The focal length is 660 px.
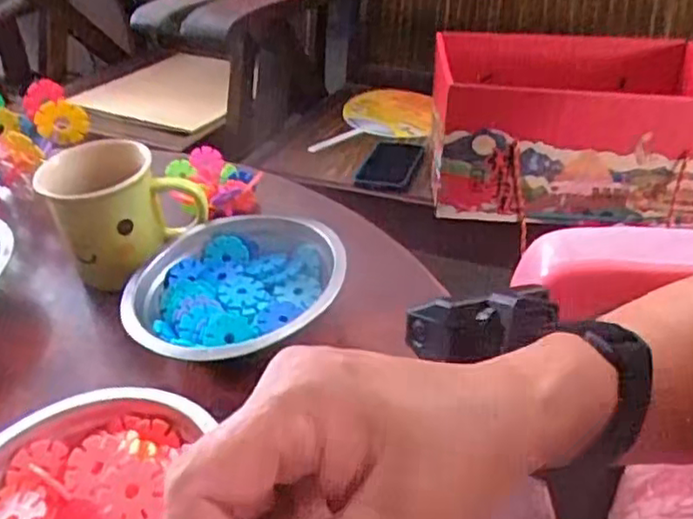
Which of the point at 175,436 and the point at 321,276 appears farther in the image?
the point at 321,276

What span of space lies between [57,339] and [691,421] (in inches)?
15.90

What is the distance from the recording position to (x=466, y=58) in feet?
2.957

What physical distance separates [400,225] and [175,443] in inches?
22.76

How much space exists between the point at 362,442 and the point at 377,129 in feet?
3.214

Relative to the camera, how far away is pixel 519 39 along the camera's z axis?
0.906 metres

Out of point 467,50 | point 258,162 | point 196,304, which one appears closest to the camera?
point 196,304

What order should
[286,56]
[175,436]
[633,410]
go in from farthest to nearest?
1. [286,56]
2. [175,436]
3. [633,410]

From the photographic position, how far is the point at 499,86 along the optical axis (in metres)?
0.750

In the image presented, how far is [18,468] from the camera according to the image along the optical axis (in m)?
0.362

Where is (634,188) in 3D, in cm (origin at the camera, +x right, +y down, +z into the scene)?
(35.2, -8.7, 79.6)

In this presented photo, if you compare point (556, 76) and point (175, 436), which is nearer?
point (175, 436)

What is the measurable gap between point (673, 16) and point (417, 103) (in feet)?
1.524

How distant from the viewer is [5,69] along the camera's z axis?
1607 mm

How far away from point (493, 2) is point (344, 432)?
1108 mm

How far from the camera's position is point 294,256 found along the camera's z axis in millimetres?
484

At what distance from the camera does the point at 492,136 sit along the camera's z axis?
77.6 centimetres

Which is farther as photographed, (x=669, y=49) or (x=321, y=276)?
(x=669, y=49)

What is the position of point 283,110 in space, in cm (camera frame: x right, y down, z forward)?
(-11.8, -28.1, 124.0)

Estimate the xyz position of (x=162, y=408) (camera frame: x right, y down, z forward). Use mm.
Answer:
(-100, 80, 372)

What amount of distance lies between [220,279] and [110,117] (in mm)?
827

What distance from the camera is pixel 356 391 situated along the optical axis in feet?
0.597

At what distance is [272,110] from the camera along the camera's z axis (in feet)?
4.023
